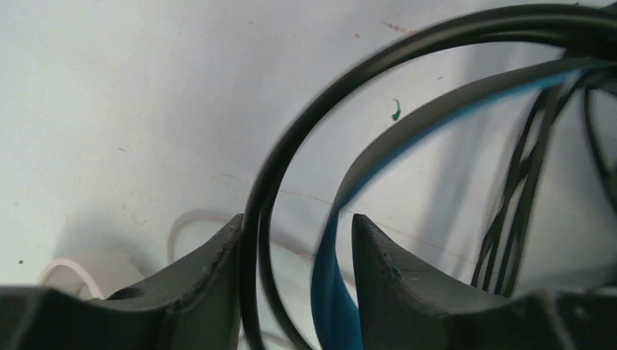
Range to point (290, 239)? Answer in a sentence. Point (290, 239) is at a depth of 26.4 centimetres.
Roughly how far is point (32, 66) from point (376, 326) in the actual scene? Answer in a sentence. The actual distance between point (32, 66) and point (376, 326) is close to 42.2 centimetres.
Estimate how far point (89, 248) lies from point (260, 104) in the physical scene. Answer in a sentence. The segment joining point (260, 104) and point (89, 248) has a length of 24.5 centimetres.
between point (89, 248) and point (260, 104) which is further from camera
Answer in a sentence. In terms of distance to the camera, between point (89, 248) and point (260, 104) the larger belongs to point (89, 248).
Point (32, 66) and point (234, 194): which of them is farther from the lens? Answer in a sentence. Measured from the camera, the farther of point (32, 66) and point (234, 194) is point (32, 66).
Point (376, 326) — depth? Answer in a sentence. Along the camera's viewing axis, point (376, 326) is 10.0 centimetres out.
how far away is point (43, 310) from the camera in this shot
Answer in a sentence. Relative to the camera, point (43, 310) sits at a depth of 3.6 centimetres.
